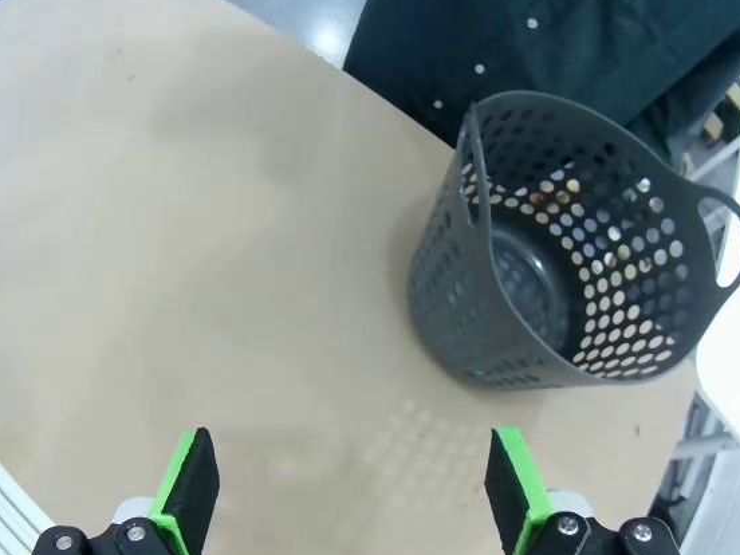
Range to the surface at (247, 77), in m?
0.547 m
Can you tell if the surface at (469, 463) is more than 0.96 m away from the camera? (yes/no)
no
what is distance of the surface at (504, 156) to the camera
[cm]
44.0 cm
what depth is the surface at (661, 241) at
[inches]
15.3 in
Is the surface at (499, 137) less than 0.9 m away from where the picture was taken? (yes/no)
yes
